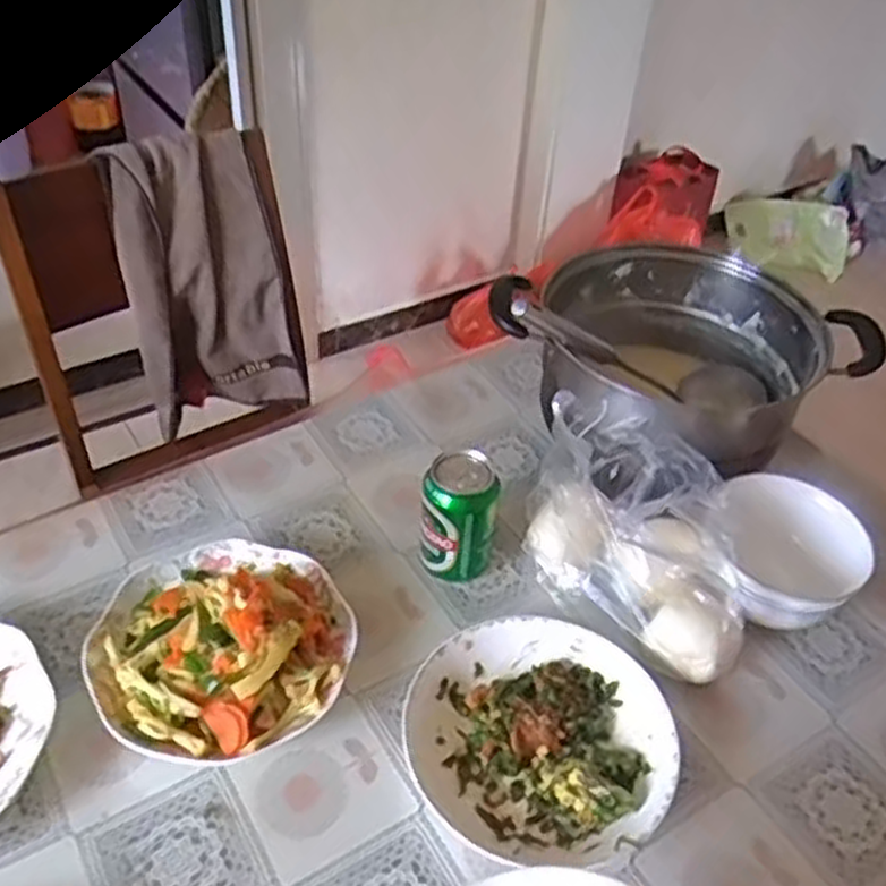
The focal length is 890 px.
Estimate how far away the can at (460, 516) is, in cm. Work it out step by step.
Edges: (463, 450), (458, 582)
Actual size ≈ 11.6 cm
Apparent size = √((463 − 458)² + (582 − 450)²) = 132 px
Distance = focal length × actual size ÷ apparent size = 890 × 11.6 ÷ 132 = 78.2 cm
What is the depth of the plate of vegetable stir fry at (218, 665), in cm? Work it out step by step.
Edges: (80, 652), (356, 652)
Actual size ≈ 21.8 cm
Apparent size = 356 − 80 = 276 px
Distance = focal length × actual size ÷ apparent size = 890 × 21.8 ÷ 276 = 70.3 cm
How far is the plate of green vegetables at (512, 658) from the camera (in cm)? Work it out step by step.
Edges: (401, 742), (679, 742)
Actual size ≈ 20.8 cm
Apparent size = 679 − 401 = 278 px
Distance = focal length × actual size ÷ apparent size = 890 × 20.8 ÷ 278 = 66.6 cm
